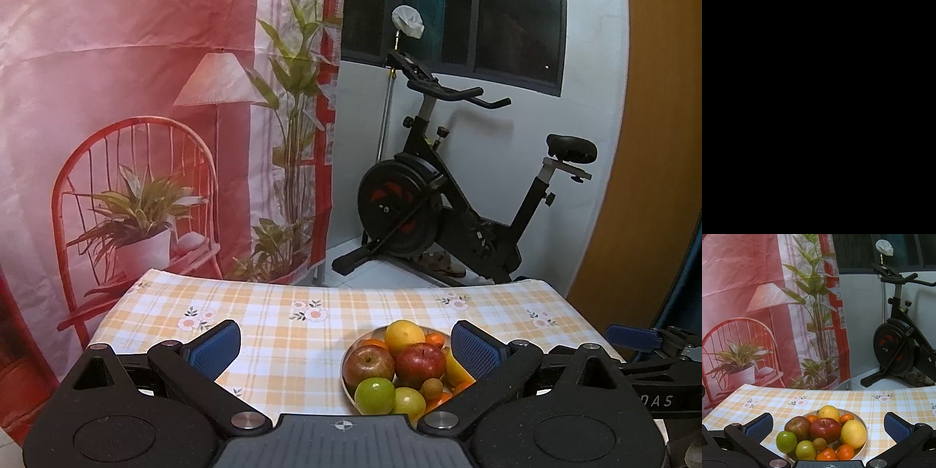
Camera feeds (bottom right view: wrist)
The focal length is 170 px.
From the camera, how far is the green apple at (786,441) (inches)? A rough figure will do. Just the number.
12
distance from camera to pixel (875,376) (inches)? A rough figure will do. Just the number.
60
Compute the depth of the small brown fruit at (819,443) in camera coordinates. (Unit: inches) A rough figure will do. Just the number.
12
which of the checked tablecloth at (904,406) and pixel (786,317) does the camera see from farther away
pixel (786,317)
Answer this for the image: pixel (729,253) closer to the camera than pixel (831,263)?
Yep
